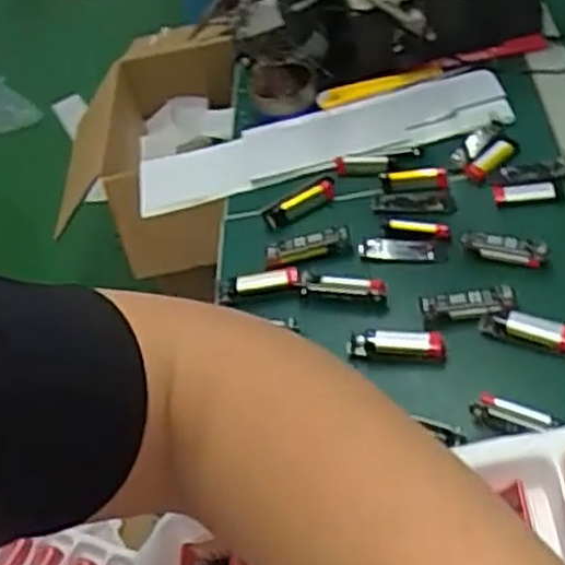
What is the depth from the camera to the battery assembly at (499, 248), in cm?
61.2
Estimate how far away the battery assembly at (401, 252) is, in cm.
63.2
